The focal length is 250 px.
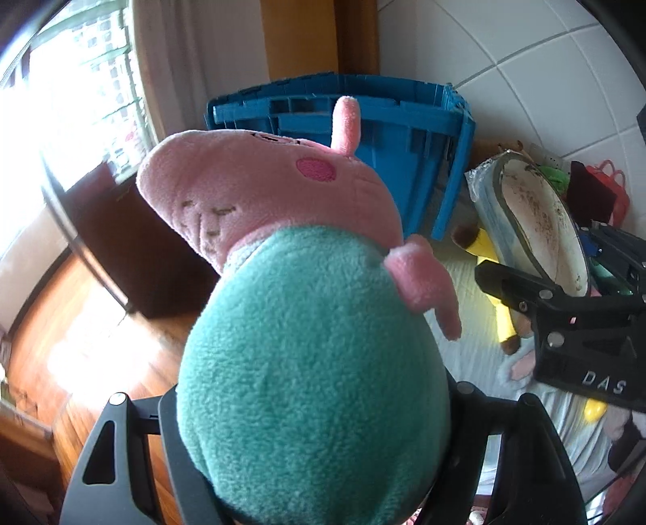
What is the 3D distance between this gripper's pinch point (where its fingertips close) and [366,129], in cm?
27.4

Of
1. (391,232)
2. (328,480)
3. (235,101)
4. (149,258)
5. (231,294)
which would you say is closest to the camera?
(328,480)

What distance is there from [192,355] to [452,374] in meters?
0.356

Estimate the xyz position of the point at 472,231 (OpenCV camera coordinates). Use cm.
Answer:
(20.9, -5.8, 30.1)

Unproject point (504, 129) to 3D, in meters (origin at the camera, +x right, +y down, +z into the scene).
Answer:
(0.671, -0.530, 0.619)

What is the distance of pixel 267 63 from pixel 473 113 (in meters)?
0.810

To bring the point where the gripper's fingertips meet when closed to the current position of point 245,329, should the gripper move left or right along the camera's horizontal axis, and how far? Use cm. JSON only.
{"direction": "left", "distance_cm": 1.8}

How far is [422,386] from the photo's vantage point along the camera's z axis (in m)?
0.056

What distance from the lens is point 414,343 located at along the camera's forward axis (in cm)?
6.1

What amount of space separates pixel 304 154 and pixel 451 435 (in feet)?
0.371

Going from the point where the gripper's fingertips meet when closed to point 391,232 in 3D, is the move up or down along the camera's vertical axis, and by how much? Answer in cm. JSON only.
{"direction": "up", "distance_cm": 5.0}

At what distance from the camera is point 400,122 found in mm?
247

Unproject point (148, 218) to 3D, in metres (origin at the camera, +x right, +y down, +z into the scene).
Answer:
(-0.983, -0.308, 1.136)

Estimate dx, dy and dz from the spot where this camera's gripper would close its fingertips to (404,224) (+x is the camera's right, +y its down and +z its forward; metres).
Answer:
(0.132, -0.113, 0.254)

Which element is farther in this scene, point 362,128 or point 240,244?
point 362,128

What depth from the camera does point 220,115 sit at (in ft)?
1.081

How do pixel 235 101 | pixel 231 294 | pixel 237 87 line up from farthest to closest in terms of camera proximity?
pixel 237 87 → pixel 235 101 → pixel 231 294

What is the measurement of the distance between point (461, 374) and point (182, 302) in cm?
153.2

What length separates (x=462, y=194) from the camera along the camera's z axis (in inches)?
23.83

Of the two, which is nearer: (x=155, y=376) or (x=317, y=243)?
(x=317, y=243)

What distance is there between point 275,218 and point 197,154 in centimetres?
4.3

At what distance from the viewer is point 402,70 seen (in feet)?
2.165

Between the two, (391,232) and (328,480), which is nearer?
(328,480)

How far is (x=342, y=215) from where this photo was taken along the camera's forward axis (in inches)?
3.32

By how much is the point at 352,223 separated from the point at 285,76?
39.31 inches

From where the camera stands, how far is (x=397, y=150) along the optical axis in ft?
0.948

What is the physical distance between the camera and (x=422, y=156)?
0.277 m
